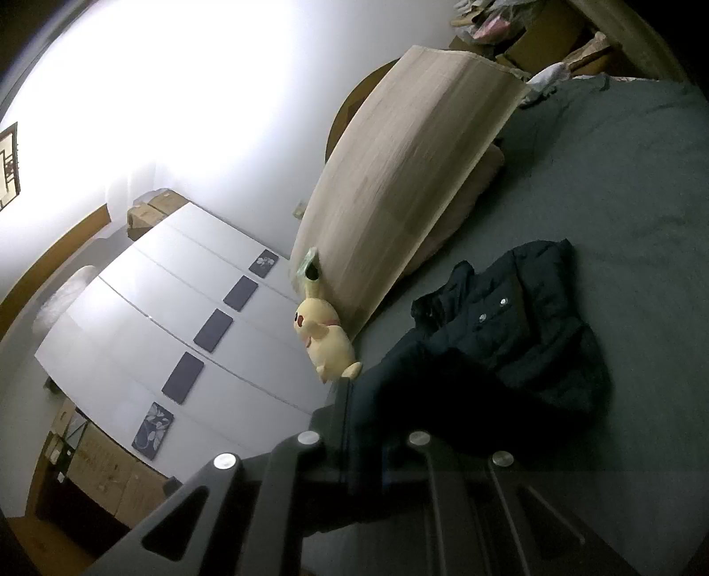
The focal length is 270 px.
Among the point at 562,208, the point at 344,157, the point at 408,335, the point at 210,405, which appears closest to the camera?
the point at 562,208

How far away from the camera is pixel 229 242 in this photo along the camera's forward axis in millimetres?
2140

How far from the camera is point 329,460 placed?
74 millimetres

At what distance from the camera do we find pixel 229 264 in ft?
6.625

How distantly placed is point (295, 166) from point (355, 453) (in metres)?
2.166

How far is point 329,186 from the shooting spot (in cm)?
87.5

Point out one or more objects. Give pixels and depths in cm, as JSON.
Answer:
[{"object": "jacket", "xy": [510, 337], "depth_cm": 31.1}]

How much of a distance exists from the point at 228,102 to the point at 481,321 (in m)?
2.387

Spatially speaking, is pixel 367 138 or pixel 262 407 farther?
pixel 262 407

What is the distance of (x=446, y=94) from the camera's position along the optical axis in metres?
0.454

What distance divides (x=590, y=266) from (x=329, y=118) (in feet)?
6.293

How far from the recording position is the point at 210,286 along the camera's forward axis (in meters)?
1.831

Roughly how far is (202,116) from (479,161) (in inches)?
91.78

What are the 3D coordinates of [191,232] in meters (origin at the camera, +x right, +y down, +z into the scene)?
(-1.438, -0.701, 1.969)

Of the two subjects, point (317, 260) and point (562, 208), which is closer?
point (562, 208)

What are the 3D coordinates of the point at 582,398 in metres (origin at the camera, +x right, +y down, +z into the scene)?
(0.210, 0.080, 0.183)

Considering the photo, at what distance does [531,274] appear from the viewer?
1.086 ft

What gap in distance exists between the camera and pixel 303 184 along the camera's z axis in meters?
1.927
